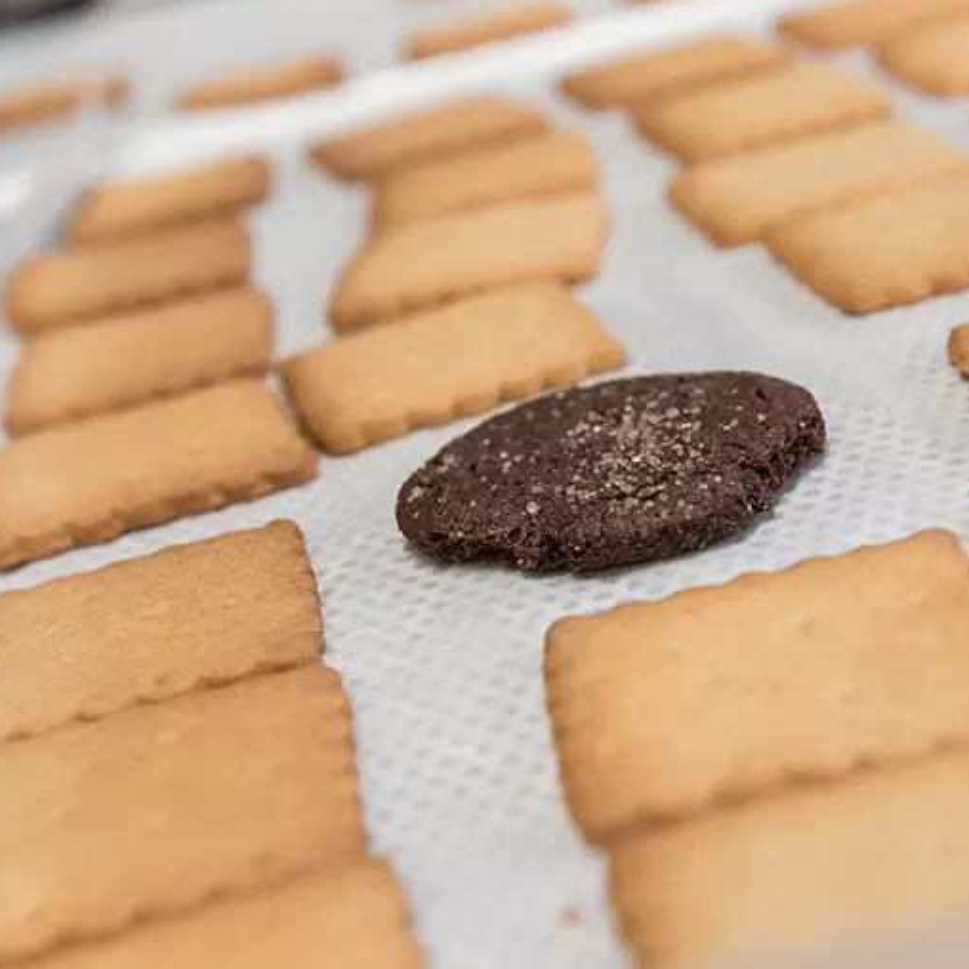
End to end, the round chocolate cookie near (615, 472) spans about 6.9 centimetres.
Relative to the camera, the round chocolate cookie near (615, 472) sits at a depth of 36.5 centimetres.
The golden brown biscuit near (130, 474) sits 39.8 centimetres from the camera.
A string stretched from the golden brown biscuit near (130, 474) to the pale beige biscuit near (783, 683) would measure 13.6 centimetres.
